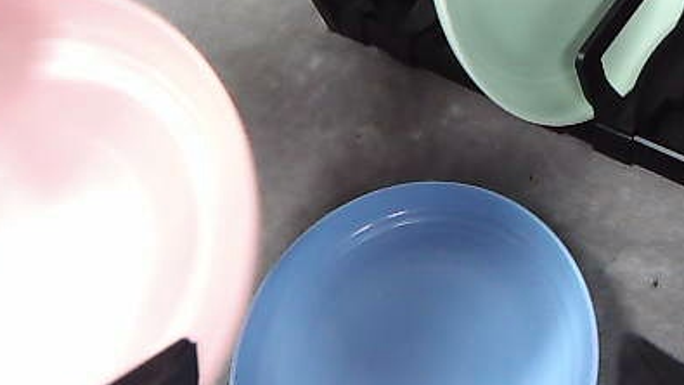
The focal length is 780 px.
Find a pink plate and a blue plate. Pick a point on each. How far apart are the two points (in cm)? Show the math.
Pink plate: pixel (51, 181), depth ≈ 31.9 cm
Blue plate: pixel (416, 363), depth ≈ 41.5 cm
Gap across the image ≈ 17.9 cm
Depth gap = 41.5 − 31.9 = 9.6 cm
Distance = √(gap across the image² + depth gap²) = √(17.9² + 9.6²) = 20.3 cm
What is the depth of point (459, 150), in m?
0.49
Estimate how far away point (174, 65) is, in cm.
29.7
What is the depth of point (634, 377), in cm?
11.2
